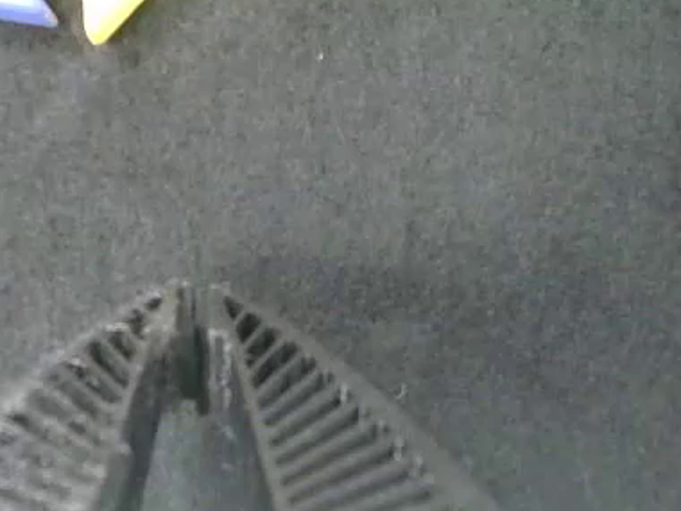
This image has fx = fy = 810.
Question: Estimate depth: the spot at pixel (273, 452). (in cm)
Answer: 9.5 centimeters

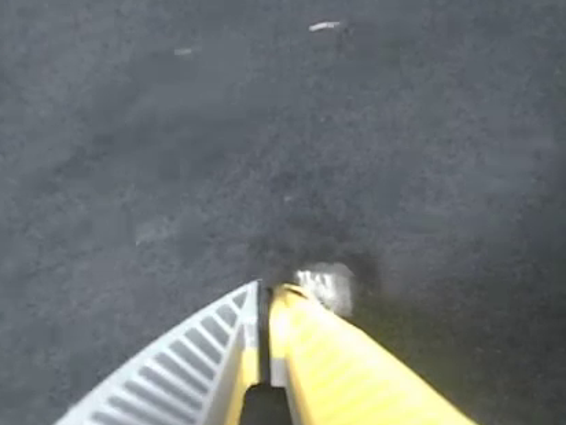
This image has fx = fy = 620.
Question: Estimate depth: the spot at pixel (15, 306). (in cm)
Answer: 12.9 centimeters

